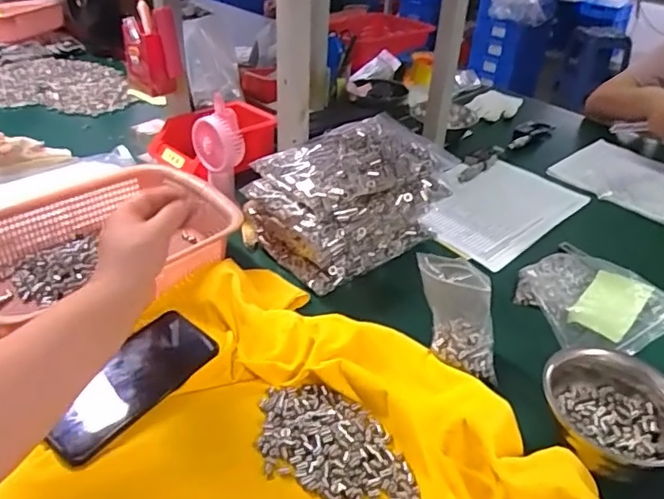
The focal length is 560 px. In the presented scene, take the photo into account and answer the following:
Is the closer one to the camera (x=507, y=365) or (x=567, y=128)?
(x=507, y=365)

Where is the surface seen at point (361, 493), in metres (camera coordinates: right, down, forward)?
(0.024, 0.199, 0.478)

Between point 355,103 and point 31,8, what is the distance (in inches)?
40.17

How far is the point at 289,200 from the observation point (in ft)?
2.173

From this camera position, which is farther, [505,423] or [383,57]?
[383,57]

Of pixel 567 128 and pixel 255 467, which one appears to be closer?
pixel 255 467

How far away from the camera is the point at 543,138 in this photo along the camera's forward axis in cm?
111.1

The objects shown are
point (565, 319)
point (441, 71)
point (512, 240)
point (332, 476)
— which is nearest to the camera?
point (332, 476)

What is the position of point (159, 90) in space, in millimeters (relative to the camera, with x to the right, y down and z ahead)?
(-272, -252, 875)

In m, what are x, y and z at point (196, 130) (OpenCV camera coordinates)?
(-0.185, -0.164, 0.764)

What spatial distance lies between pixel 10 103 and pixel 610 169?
119.0 cm

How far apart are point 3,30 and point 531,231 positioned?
4.266ft

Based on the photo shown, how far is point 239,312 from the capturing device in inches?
23.93

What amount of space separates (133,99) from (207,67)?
0.814 feet

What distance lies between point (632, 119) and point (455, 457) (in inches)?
34.14

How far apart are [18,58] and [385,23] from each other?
99.7cm

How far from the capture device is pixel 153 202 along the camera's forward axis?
1.703 feet

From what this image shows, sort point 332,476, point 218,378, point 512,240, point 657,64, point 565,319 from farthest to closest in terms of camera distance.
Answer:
point 657,64
point 512,240
point 565,319
point 218,378
point 332,476

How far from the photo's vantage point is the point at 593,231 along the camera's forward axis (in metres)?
0.878

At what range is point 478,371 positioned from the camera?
0.590m

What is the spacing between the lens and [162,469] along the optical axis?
481 mm

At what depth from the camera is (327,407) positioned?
545mm

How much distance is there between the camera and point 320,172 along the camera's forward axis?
659 mm
